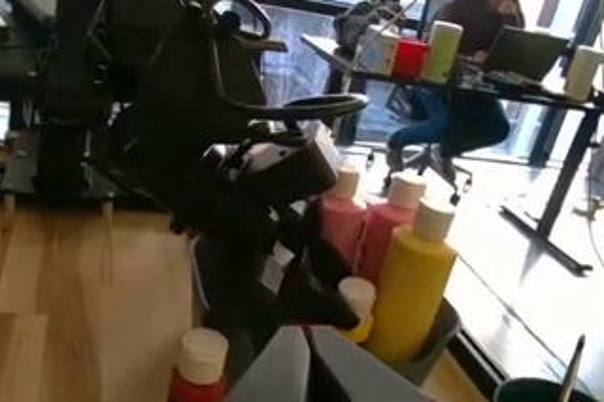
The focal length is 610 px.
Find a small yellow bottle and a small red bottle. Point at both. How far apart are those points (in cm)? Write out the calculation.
Small yellow bottle: at (419, 261), depth ≈ 43.6 cm
Small red bottle: at (197, 378), depth ≈ 35.2 cm
Gap in the image plane ≈ 16.4 cm
Depth gap = 43.6 − 35.2 = 8.4 cm
Distance = √(gap in the image plane² + depth gap²) = √(16.4² + 8.4²) = 18.4 cm
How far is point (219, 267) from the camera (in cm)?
43.2
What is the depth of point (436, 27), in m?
2.338
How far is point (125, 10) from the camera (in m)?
0.414
